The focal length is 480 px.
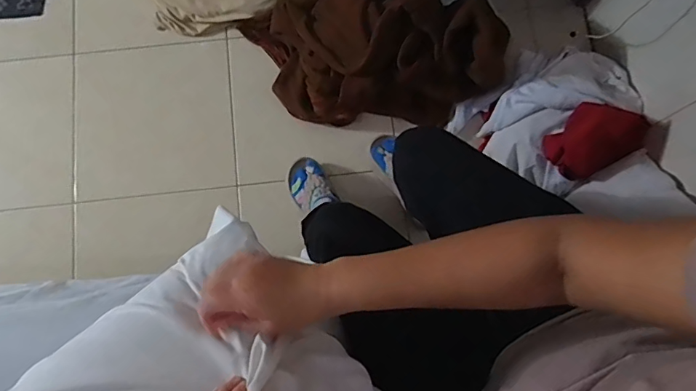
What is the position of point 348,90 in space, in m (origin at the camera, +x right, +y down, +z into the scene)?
(0.001, -0.250, 1.147)

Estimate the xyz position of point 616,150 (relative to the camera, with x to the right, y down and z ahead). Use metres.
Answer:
(0.576, -0.096, 1.046)

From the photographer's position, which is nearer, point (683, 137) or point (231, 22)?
point (683, 137)

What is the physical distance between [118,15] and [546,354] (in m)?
1.256

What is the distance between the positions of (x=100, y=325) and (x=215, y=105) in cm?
83.7

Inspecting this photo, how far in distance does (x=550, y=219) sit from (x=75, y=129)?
1.176 meters

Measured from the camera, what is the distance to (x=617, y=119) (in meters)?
1.040

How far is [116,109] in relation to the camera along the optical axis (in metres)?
1.203

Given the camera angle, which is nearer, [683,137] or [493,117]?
[683,137]

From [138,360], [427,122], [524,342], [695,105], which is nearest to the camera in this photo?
[138,360]

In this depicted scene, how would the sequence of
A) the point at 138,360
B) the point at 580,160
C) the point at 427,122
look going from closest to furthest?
1. the point at 138,360
2. the point at 580,160
3. the point at 427,122

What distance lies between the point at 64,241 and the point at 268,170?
51.4 centimetres

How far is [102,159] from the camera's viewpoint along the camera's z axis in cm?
117.8

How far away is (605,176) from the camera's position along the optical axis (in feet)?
3.422

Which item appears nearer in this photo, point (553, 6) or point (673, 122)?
point (673, 122)

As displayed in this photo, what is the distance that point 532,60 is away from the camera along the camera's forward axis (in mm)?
1080

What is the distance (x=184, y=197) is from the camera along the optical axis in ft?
3.933

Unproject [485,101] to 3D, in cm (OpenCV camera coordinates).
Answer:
(32.7, -22.4, 115.6)

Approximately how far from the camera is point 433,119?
1183 millimetres

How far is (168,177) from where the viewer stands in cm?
119.7

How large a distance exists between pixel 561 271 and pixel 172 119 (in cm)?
106.5

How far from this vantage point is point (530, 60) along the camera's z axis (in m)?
1.082

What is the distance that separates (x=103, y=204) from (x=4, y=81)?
421mm
